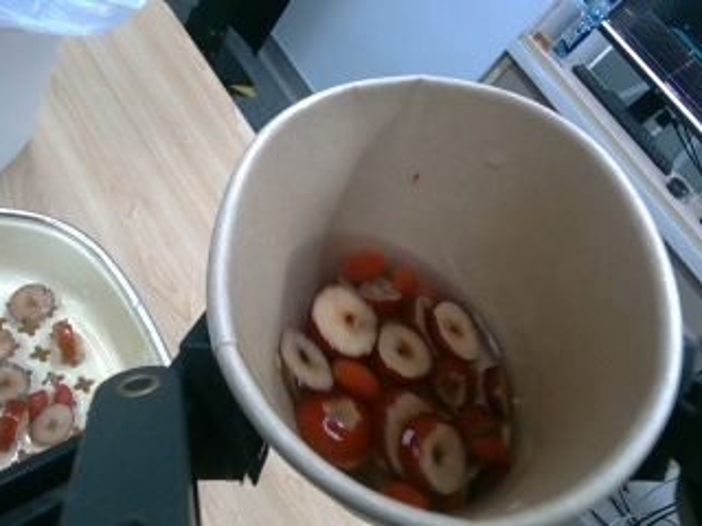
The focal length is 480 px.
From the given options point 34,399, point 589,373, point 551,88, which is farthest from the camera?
point 551,88

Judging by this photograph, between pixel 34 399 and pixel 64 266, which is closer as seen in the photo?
pixel 34 399

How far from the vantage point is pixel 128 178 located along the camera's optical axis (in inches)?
16.10

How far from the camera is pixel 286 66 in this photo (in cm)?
182.1

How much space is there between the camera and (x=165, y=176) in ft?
1.420

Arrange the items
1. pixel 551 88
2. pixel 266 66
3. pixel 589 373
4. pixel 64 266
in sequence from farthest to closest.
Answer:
pixel 266 66, pixel 551 88, pixel 64 266, pixel 589 373

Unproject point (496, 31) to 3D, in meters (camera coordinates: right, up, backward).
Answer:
(0.411, 0.651, -1.316)

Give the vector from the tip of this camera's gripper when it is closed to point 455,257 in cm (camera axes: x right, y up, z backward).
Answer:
(1.6, 0.8, -2.3)

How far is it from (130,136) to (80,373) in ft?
0.961

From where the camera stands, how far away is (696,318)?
1157 mm

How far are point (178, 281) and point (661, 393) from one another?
36.2cm

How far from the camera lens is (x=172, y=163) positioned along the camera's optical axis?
447 millimetres

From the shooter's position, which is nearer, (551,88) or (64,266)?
(64,266)

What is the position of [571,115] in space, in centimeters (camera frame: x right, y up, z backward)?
(57.8, 38.8, -121.7)

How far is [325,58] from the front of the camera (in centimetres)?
170.0

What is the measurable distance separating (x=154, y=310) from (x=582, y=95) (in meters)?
1.325

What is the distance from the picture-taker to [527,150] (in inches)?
3.91

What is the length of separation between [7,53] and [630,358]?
31.1 cm

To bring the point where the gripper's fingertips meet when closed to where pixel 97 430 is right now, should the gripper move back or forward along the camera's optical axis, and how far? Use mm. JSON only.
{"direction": "back", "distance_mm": 53}

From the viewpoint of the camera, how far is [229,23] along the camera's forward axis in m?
1.558

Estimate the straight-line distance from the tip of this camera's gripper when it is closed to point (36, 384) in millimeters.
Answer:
166

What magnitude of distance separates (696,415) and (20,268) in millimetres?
239

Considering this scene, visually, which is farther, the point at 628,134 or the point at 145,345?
the point at 628,134

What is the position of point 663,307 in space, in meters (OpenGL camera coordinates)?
(0.050, -0.007, -0.073)

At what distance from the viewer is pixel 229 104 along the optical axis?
549 millimetres

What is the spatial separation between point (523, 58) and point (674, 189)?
54.1cm

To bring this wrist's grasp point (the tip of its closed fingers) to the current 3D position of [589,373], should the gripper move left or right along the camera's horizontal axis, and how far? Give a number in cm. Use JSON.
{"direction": "right", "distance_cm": 3.0}
